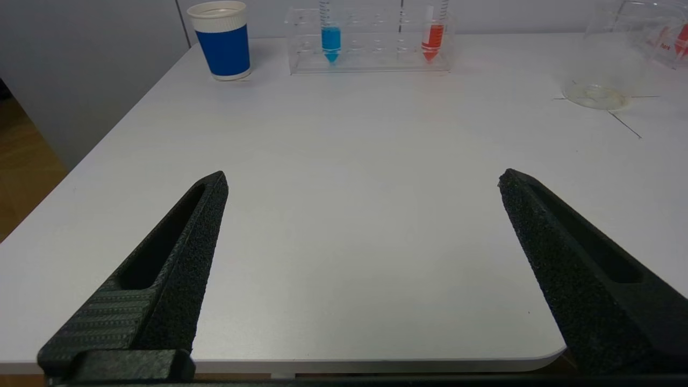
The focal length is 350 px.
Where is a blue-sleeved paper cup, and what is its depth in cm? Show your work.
Position in the image: (218, 16)
Opposite edges: (199, 42), (247, 38)
Apparent span = √((247 − 199)² + (42 − 38)²) = 48 px
Actual span ≈ 6.3 cm
Distance from the camera = focal length × actual span ÷ apparent span = 350 × 6.3 ÷ 48 = 45.9 cm
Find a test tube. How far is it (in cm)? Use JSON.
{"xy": [330, 30], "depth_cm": 50.1}
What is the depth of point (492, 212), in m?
0.29
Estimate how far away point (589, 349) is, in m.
0.07
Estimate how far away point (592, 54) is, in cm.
51.3
